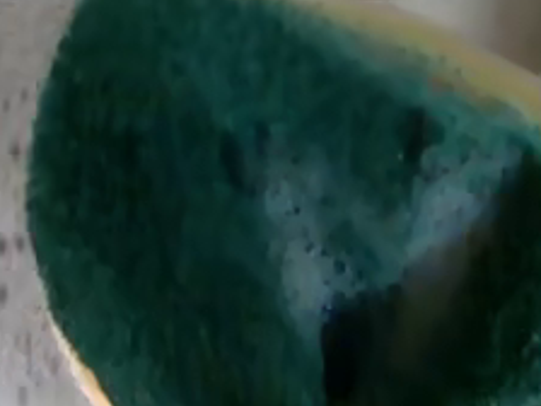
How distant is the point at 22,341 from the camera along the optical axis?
13.6cm

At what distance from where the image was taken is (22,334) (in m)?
0.14

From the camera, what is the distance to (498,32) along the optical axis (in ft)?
0.43

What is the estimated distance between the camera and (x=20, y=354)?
0.14 meters
